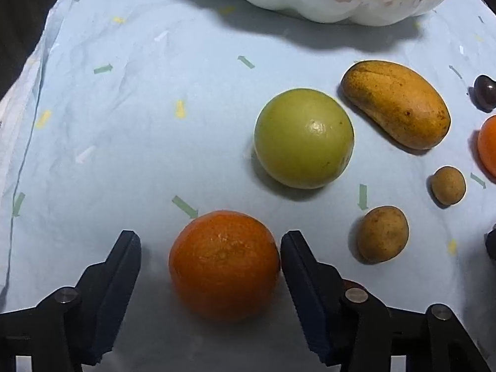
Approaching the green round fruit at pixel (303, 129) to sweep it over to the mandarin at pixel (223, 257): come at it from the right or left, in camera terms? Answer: right
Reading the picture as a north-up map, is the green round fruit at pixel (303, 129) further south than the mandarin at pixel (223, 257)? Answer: no
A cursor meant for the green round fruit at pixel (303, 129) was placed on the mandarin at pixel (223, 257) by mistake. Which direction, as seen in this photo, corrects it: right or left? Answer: right
